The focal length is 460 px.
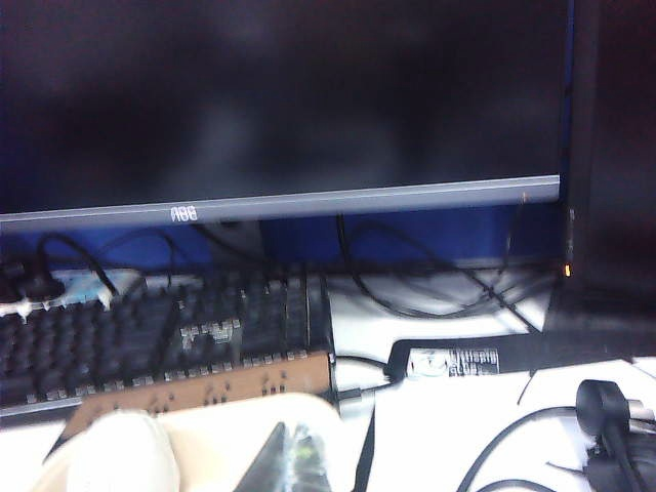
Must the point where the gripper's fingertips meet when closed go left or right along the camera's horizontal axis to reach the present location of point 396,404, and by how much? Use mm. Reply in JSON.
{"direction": "right", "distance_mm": 57}

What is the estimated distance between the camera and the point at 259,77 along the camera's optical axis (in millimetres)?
358

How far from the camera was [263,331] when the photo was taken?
0.40 m

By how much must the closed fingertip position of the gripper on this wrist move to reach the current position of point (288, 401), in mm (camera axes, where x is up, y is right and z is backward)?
(-60, -19, -195)

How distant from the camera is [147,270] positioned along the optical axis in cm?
59.8

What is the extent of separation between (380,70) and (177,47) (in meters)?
0.16

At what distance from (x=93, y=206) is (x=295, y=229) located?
205 mm

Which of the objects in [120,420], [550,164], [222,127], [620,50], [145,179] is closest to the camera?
[120,420]

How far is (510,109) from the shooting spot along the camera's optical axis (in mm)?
343

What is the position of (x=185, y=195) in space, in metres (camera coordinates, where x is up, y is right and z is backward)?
(0.043, -0.130, -0.407)

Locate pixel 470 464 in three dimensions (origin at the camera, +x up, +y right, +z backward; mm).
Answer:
(-141, 88, -299)

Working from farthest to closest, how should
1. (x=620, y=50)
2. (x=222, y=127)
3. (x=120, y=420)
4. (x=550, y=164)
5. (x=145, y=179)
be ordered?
1. (x=145, y=179)
2. (x=222, y=127)
3. (x=550, y=164)
4. (x=620, y=50)
5. (x=120, y=420)

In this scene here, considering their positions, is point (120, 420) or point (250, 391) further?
point (250, 391)

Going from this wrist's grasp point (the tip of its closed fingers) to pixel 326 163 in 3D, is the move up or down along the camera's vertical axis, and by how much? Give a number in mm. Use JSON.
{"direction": "up", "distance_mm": 103}

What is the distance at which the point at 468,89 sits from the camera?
341 mm

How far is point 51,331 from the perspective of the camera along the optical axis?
1.447ft

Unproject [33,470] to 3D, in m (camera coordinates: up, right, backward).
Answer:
(-0.166, -0.220, -0.340)

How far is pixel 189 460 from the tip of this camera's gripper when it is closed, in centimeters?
23.9

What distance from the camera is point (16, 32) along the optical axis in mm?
370

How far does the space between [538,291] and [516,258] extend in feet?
0.21

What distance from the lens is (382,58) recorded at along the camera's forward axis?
34.0 cm

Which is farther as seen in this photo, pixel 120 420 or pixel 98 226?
pixel 98 226

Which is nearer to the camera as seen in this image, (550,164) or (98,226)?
(550,164)

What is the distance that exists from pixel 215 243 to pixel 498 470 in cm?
35.6

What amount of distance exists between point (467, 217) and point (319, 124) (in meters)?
0.24

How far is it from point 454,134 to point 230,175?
0.608 feet

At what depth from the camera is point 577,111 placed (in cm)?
33.3
